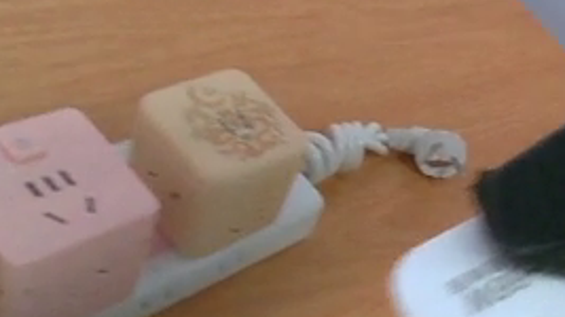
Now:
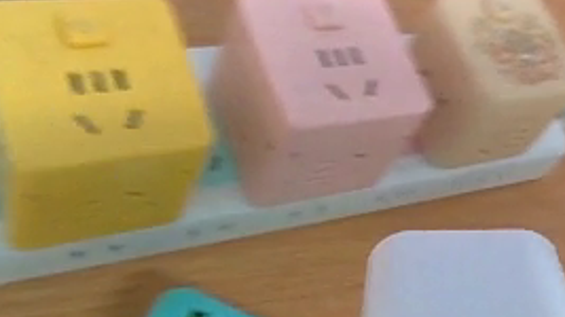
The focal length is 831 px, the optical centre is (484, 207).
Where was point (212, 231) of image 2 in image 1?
out of view
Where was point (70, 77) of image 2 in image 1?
out of view
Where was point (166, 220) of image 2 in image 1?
out of view
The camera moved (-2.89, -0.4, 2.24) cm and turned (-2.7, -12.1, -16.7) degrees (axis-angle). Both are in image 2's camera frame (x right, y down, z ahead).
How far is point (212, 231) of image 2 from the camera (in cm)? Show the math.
Same point in image 1: out of view, so can't triangulate
Depth ≈ 32.5 cm
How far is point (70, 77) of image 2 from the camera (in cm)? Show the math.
Same point in image 1: out of view, so can't triangulate
Depth ≈ 24.7 cm
